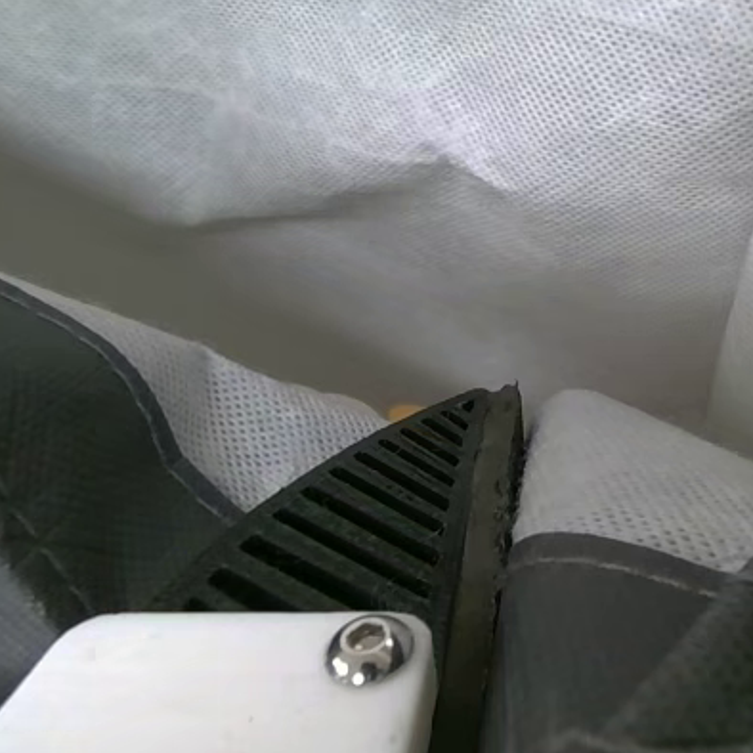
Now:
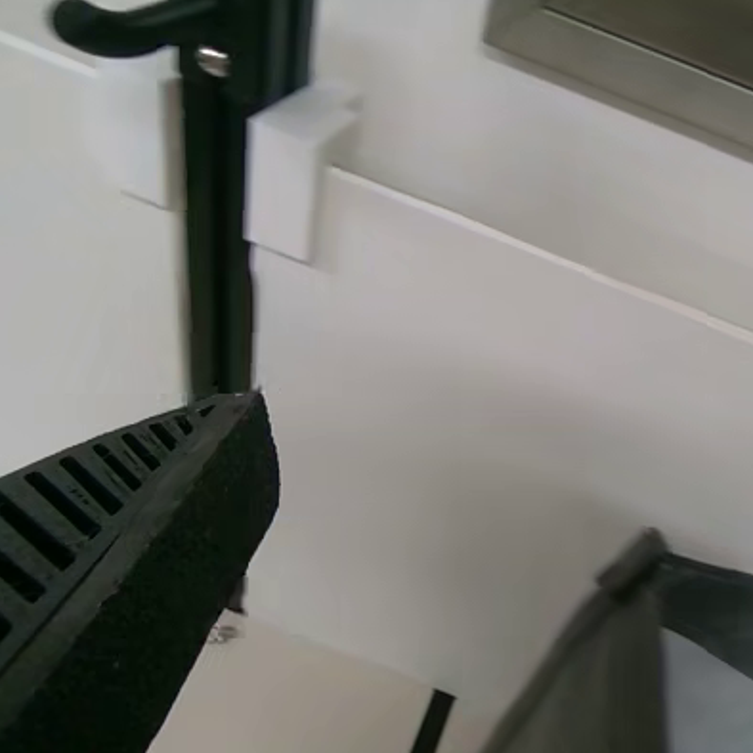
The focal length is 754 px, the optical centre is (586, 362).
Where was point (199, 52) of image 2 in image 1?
out of view
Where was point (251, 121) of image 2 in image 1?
out of view
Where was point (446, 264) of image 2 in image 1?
out of view
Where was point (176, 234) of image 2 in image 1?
out of view
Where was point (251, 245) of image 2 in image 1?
out of view
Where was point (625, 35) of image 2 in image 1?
out of view
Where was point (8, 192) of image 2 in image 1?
out of view
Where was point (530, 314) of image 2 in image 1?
out of view
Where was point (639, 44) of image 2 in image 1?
out of view
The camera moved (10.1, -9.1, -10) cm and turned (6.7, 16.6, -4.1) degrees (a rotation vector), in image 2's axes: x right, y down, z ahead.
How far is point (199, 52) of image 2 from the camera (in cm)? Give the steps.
Same point in image 1: out of view, so can't triangulate
Depth by eye ≈ 30.2 cm
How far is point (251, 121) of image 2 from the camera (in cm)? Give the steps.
Same point in image 1: out of view, so can't triangulate
Depth by eye ≈ 31.7 cm
